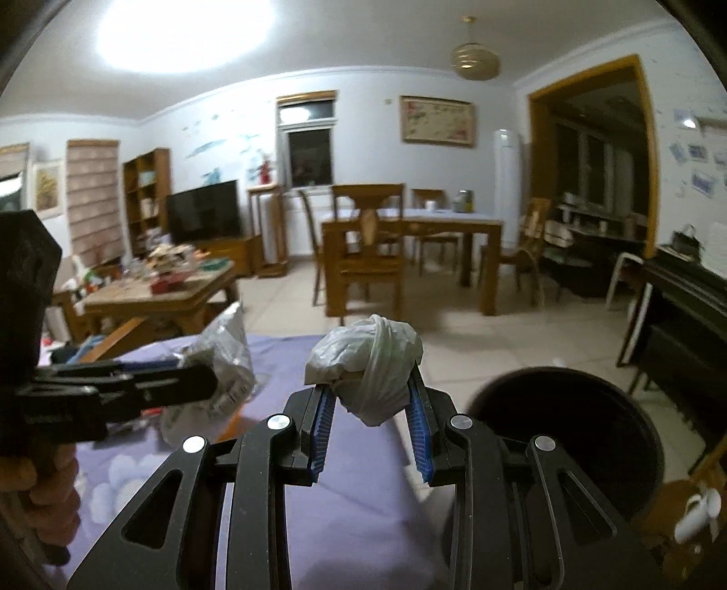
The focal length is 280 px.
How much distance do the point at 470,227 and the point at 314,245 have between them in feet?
4.110

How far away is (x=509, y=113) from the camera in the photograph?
111.92 inches

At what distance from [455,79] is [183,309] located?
396.2 centimetres

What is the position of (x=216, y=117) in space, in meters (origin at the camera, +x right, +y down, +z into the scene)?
(-2.016, -2.506, 2.783)

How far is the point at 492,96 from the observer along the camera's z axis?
275.9cm

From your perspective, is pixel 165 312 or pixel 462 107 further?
pixel 462 107

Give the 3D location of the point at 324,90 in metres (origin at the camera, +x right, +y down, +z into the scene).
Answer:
(-0.533, -2.708, 2.800)

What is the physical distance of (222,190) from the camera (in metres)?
2.948

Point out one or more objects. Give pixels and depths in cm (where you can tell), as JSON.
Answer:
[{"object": "knotted white plastic bag", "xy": [368, 363], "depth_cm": 11.4}, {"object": "dark round bin", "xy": [568, 431]}, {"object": "silver wrapper", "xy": [223, 359]}]

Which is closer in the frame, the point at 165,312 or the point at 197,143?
the point at 165,312

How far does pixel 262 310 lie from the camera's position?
2357mm

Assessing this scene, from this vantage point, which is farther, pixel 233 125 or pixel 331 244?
pixel 233 125

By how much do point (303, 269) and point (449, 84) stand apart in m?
3.147

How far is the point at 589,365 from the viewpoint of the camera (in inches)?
55.89

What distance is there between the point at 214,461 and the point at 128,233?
4.465 m

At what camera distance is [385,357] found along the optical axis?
11.5 cm

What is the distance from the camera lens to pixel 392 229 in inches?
67.80

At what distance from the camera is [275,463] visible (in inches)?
2.82
